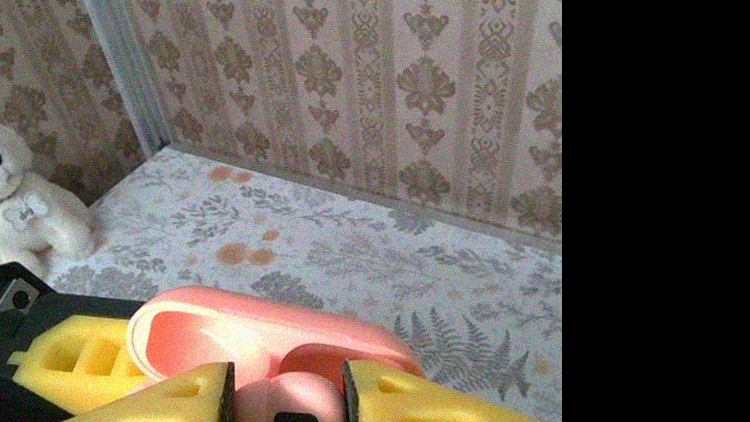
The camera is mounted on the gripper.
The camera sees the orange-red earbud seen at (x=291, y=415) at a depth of 8.5 centimeters.
